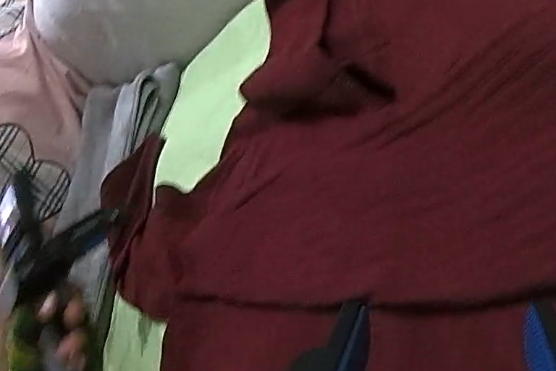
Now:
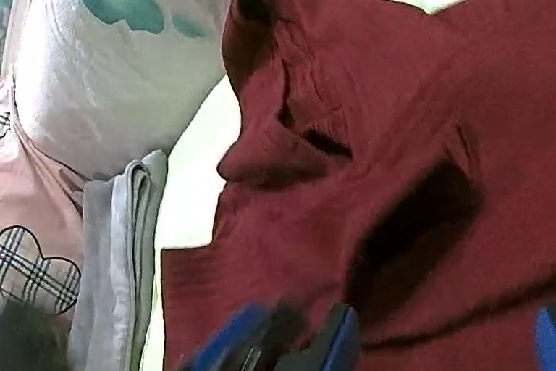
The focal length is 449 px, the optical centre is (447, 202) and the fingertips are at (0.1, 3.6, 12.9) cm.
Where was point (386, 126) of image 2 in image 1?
[439, 74]
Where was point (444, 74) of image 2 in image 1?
[515, 34]
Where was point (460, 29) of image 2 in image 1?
out of view
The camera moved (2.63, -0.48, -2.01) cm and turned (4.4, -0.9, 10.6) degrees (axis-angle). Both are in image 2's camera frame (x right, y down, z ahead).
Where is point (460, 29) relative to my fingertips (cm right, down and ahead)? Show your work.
In image 1: out of view, so can't triangulate
Depth by eye ~ 26.0 cm
Right of the camera ~ 0.8 cm
Down from the camera ~ -10.5 cm
From the fingertips = (right, down, depth) - fingertips = (0.8, -10.5, 26.0) - (0.1, 3.6, 12.9) = (0.7, -14.1, 13.1) cm
Is that point where the fingertips would close? no
